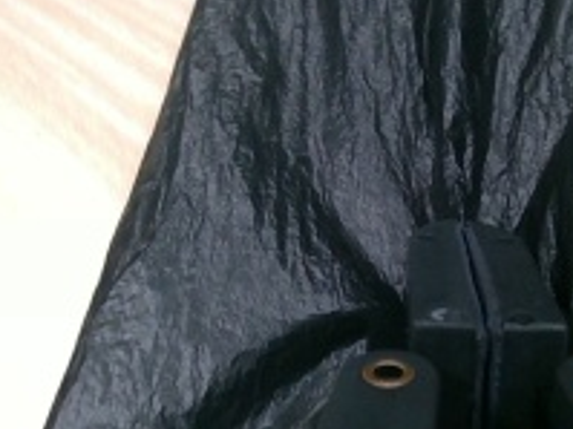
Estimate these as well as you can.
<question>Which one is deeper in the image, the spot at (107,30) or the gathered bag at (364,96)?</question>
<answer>The spot at (107,30) is more distant.</answer>
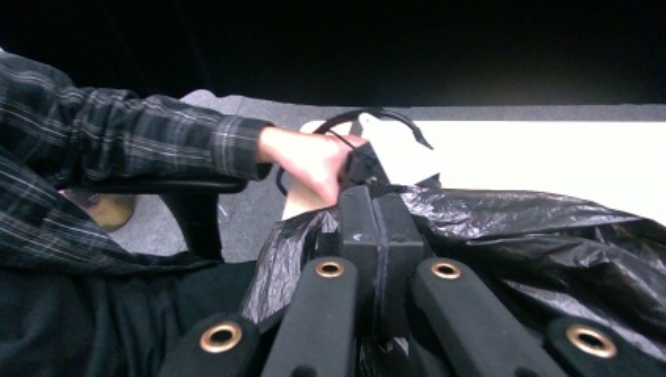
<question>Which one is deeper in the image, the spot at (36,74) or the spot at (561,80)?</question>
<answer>The spot at (561,80) is more distant.</answer>
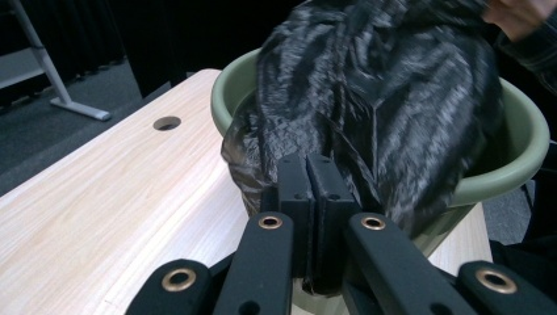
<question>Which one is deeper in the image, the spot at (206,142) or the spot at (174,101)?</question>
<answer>The spot at (174,101) is more distant.</answer>
